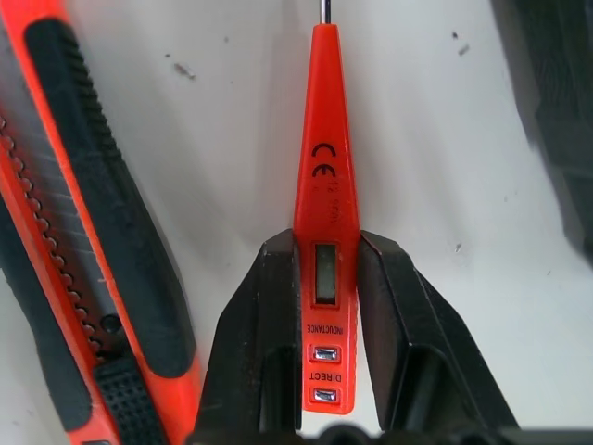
<question>Could you tell me how far apart the surface at x=370, y=89 and the surface at x=495, y=169 really are, in inches?</question>
<answer>1.6</answer>
<question>Report the depth value at the slim orange tester screwdriver at x=325, y=184. In inches, please.</question>
<answer>3.5</answer>
<question>Say how far the surface at x=425, y=378 is from the black-orange utility knife at x=84, y=233. In inches, please.</question>
<answer>3.3</answer>
